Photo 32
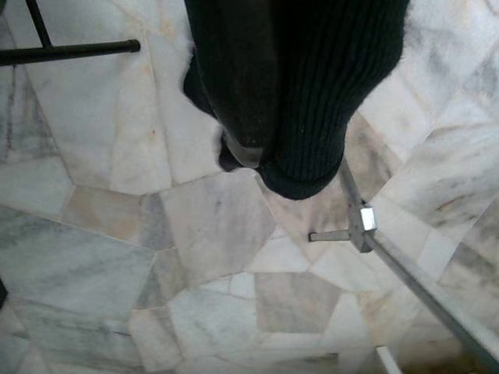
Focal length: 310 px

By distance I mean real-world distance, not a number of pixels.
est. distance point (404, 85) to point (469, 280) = 714 millimeters
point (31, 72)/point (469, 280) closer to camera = point (31, 72)
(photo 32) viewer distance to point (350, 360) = 1116 millimeters
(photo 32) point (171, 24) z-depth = 616 millimeters
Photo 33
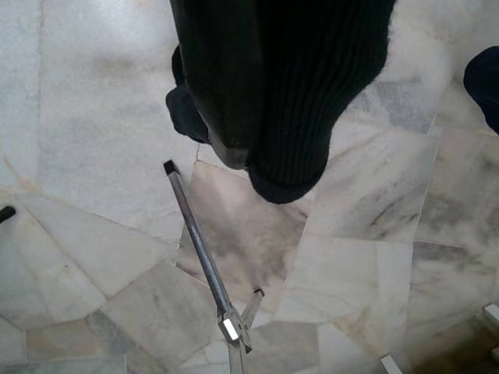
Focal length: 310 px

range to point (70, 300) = 791 millimeters
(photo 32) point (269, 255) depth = 885 millimeters
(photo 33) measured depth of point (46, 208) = 685 millimeters
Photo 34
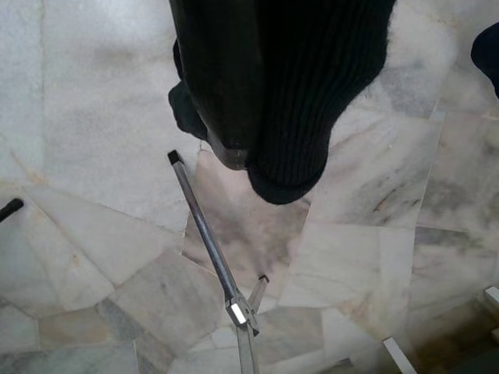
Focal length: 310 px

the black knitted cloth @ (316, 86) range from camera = 62 millimeters
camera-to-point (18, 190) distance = 672 millimeters
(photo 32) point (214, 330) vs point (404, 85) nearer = point (404, 85)
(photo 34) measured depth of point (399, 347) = 1131 millimeters
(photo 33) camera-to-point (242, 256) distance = 819 millimeters
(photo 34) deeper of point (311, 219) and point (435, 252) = point (435, 252)
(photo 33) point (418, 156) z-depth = 798 millimeters
